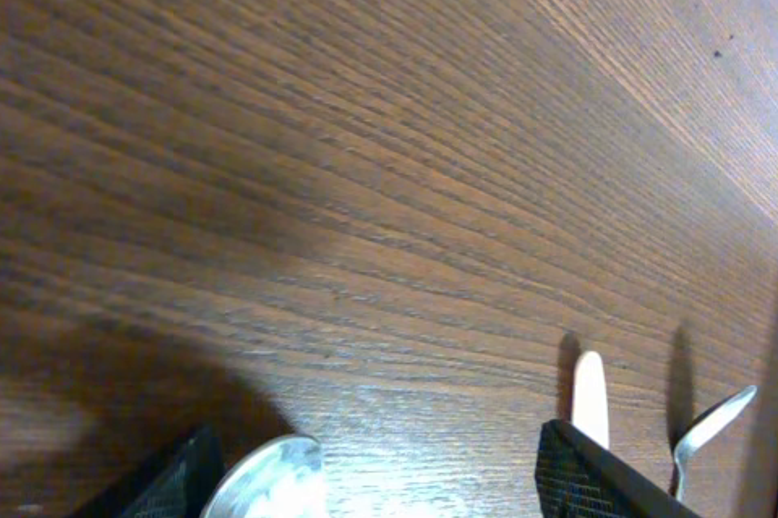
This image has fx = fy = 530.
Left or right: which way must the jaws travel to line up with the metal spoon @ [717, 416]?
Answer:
Right.
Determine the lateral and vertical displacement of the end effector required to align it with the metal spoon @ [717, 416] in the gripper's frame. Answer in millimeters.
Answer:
137 millimeters to the right and 78 millimeters down.
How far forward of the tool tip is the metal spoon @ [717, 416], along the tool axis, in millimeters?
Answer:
93 millimeters.
